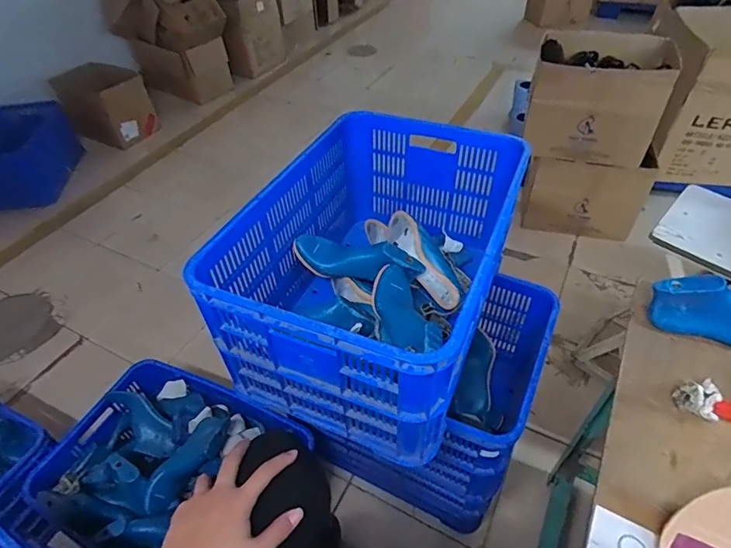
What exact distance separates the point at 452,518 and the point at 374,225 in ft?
2.69

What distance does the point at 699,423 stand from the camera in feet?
2.09

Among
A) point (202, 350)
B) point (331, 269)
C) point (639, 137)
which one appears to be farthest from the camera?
point (202, 350)

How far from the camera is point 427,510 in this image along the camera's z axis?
1.25 metres

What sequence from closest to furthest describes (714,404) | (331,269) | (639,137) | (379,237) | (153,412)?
(714,404), (331,269), (379,237), (153,412), (639,137)

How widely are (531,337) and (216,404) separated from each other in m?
0.93

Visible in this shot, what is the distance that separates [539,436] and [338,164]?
1.13 m

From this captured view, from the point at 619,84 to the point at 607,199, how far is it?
532mm

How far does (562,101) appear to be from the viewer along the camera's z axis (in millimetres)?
1696

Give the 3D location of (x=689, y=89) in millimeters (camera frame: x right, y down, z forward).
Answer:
(1337, -761, 1857)

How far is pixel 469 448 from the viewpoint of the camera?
87.2 centimetres

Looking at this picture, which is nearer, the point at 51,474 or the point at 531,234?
the point at 51,474

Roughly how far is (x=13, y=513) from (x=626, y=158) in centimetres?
235.6

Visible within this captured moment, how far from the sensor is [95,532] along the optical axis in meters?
1.05

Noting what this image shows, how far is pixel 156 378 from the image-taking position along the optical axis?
4.431 ft

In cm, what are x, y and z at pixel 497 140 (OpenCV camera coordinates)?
(28.5, -28.6, 96.8)

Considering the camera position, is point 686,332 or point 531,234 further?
point 531,234

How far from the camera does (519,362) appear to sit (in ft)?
3.88

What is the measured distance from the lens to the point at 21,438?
1.36m

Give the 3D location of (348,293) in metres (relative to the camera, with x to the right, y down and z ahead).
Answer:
(-0.037, 0.043, 0.985)

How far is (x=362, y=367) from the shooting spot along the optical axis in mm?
625

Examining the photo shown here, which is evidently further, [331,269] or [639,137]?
[639,137]

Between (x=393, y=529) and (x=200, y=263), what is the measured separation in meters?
1.03
